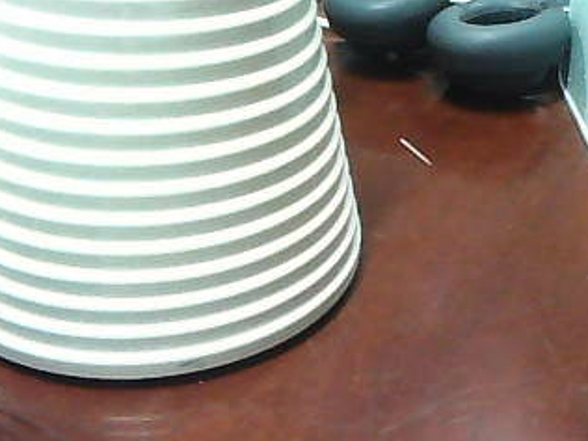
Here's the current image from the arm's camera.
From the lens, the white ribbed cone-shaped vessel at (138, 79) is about 10in away.
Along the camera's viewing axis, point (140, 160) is 10in out.
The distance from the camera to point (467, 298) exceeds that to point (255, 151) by 2in.
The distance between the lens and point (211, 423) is 11in.
